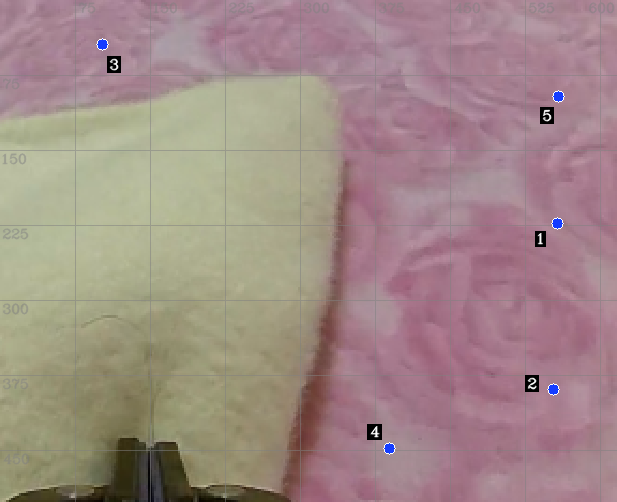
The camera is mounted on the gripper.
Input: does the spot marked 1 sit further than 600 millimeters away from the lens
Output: No.
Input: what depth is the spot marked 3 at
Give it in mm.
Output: About 436 millimeters.
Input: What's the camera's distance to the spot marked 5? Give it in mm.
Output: About 362 millimeters.
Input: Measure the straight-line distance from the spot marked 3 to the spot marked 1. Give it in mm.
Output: About 308 millimeters.
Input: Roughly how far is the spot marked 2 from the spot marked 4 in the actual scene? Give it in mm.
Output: About 59 millimeters.
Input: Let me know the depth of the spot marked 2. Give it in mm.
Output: About 213 millimeters.
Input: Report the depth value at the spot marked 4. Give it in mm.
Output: About 197 millimeters.
